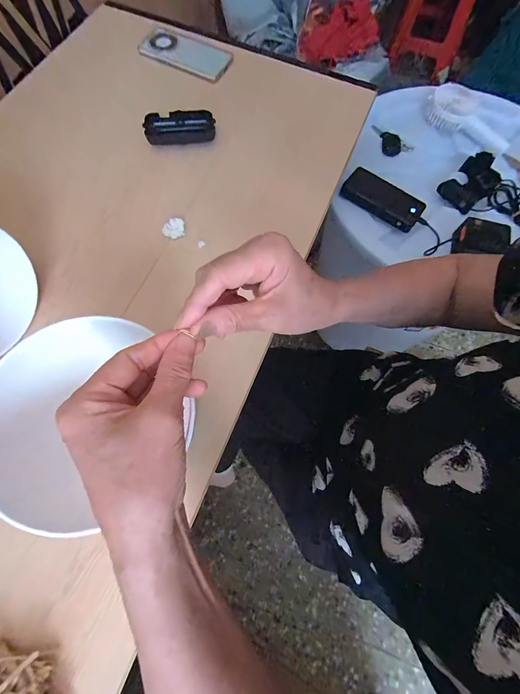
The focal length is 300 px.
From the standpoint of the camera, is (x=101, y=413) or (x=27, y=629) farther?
(x=27, y=629)

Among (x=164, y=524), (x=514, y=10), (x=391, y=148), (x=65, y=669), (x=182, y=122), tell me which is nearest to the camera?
(x=164, y=524)

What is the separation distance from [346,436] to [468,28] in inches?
101.83

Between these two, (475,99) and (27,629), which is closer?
(27,629)

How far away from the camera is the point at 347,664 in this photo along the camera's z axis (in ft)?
2.836

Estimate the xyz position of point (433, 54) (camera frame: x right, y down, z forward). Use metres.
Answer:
(1.052, -1.771, 1.791)

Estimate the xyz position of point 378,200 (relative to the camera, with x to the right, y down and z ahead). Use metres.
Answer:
(0.233, -0.288, 0.581)

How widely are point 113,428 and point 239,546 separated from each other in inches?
39.24

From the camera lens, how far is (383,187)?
0.591m

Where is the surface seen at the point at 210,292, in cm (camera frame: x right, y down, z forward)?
(-3.4, -3.7, 20.1)

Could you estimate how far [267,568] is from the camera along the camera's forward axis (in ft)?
3.091

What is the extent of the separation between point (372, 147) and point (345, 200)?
0.190m

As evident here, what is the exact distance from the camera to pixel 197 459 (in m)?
0.355

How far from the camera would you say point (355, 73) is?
97.0 cm

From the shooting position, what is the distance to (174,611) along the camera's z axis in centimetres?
16.3

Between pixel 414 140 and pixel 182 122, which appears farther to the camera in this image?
pixel 414 140

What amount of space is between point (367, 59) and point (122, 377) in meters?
1.275

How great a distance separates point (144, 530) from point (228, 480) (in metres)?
0.709

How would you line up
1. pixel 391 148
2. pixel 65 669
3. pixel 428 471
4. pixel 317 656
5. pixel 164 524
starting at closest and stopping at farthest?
pixel 164 524 < pixel 428 471 < pixel 65 669 < pixel 391 148 < pixel 317 656

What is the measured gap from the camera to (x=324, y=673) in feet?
2.778

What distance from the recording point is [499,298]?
281 millimetres

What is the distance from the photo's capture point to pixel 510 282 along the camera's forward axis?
26.8 cm

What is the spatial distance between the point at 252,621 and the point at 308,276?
3.614 feet
